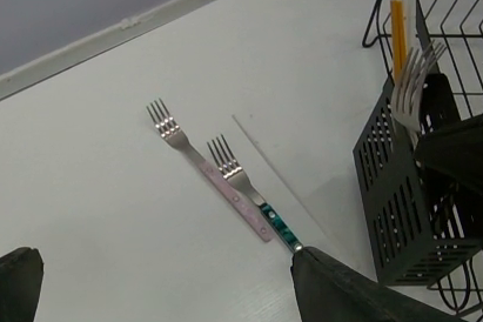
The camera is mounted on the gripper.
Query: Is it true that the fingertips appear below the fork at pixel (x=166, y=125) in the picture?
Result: yes
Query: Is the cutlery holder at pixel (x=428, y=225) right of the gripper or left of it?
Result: right
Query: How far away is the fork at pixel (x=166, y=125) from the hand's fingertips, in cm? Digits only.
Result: 42.5
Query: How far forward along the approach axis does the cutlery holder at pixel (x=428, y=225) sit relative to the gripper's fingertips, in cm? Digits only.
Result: 11.7
